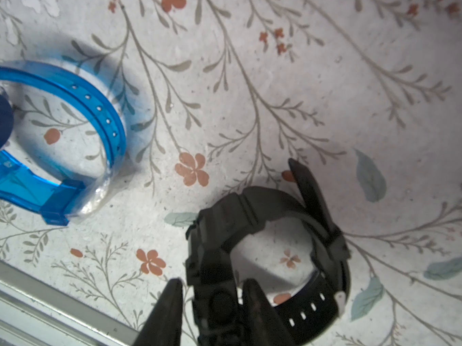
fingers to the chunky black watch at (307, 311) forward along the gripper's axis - 9 millimeters
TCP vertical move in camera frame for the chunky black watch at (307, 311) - down
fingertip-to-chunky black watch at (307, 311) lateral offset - right by 47 millimeters
